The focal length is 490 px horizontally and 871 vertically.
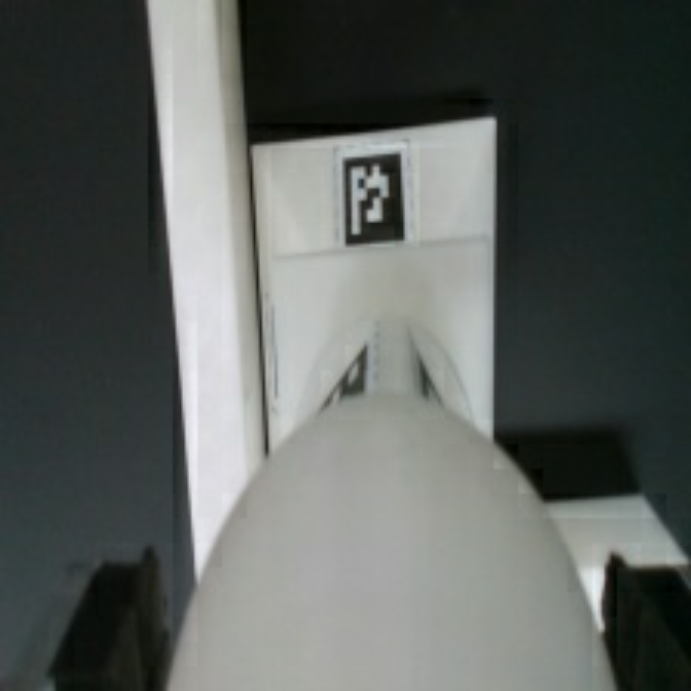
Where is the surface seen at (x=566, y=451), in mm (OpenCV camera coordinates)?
(85, 25, 194)

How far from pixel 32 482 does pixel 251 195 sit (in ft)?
0.383

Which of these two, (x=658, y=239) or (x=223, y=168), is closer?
(x=223, y=168)

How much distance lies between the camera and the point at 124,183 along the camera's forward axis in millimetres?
181

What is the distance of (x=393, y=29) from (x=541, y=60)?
2.08 inches

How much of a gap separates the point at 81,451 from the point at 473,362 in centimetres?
15.8

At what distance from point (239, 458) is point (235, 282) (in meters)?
0.034

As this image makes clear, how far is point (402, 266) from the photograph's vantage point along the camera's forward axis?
12.3 centimetres

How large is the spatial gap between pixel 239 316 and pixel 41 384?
3.64 inches

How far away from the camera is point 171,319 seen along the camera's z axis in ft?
0.618

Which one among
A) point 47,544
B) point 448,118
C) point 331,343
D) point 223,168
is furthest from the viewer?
point 47,544

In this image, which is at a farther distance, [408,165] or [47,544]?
[47,544]

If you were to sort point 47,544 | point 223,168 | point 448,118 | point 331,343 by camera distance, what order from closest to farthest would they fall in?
1. point 331,343
2. point 223,168
3. point 448,118
4. point 47,544

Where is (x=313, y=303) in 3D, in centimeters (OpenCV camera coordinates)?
(-1.0, -0.5, 12.7)

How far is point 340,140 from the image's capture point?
17.0cm

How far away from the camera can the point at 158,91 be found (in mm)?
152

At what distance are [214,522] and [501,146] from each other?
12.7cm

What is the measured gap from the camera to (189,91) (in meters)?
0.150

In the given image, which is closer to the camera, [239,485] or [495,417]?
[239,485]

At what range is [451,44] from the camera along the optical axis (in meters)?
0.173

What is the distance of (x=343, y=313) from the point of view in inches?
4.98

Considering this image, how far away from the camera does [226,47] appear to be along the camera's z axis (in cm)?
15.0

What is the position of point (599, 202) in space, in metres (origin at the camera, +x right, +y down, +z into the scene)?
(0.092, -0.029, 0.180)
